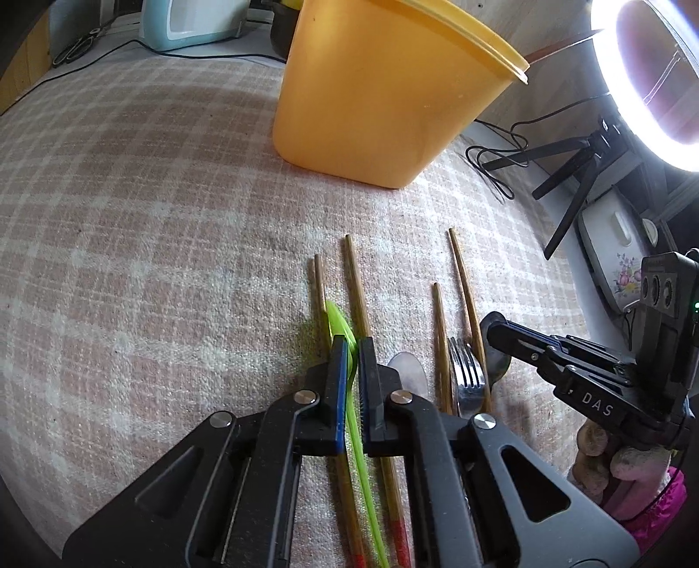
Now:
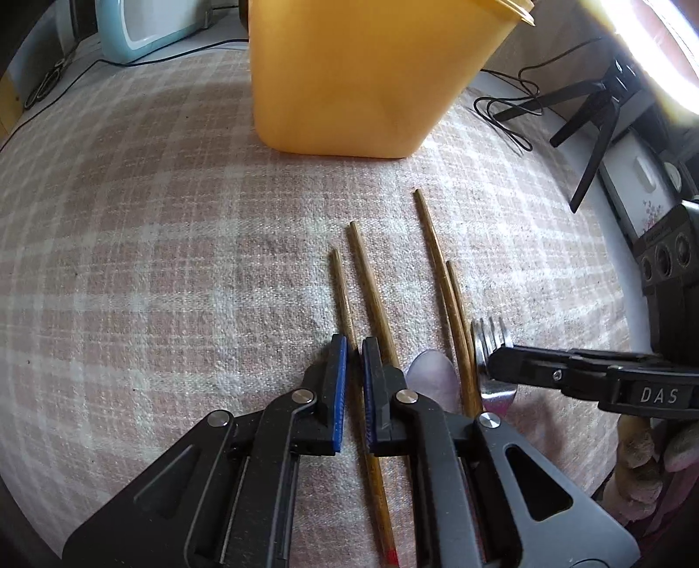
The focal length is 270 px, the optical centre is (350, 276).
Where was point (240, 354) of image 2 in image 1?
[229, 333]
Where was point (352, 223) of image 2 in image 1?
[347, 236]
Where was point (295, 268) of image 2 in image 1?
[291, 266]
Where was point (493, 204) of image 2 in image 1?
[471, 240]
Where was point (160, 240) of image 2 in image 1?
[170, 217]
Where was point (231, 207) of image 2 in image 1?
[241, 203]
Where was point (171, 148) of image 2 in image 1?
[192, 139]
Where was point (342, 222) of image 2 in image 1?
[337, 234]
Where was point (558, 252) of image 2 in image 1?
[529, 291]
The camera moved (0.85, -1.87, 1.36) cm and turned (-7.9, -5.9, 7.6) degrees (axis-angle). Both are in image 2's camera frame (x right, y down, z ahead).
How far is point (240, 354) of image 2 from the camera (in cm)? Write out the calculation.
Same point in image 1: (229, 333)
Lens distortion: too large to triangulate
Estimated depth ≈ 11.3 cm
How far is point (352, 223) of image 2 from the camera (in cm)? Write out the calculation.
Same point in image 1: (347, 236)
Lens distortion: small
Without the rotation = (347, 236) rotated by (7.9, 5.9, -7.6) degrees = (367, 196)
Parallax in y = 196 - 223 = -27 px
Pixels from centre = 196 - 276 = -80 px
Depth = (focal length * move down - pixels from centre * move ahead) / parallax = (270 * (-1.87) - (-80) * 1.36) / (-27) = (-504.9 - (-108.8)) / (-27) = -396.1 / (-27) = 14.7 cm
